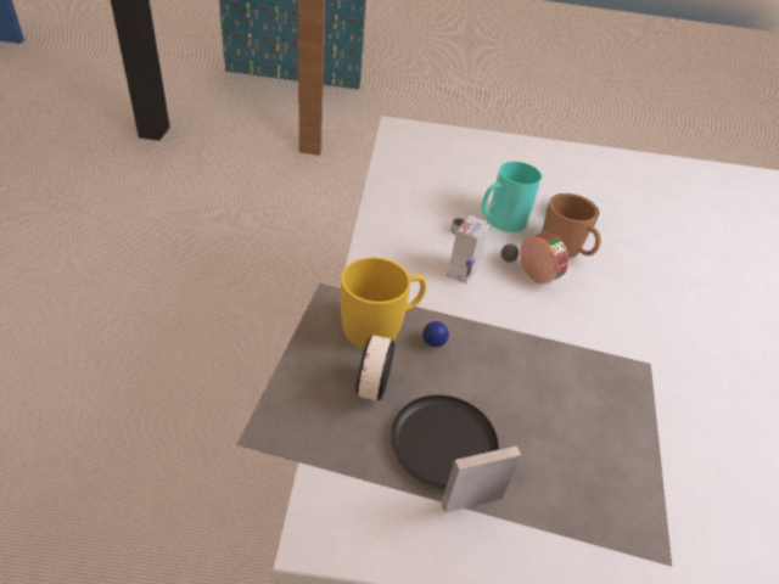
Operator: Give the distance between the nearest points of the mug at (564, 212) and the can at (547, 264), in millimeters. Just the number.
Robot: 46
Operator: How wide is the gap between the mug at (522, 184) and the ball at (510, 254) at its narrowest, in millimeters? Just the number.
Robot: 69
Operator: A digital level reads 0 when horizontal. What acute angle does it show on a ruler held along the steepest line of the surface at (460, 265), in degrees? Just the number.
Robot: 90
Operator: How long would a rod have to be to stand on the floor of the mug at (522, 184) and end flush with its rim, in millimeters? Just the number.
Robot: 100
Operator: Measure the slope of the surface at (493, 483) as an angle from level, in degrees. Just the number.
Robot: 90
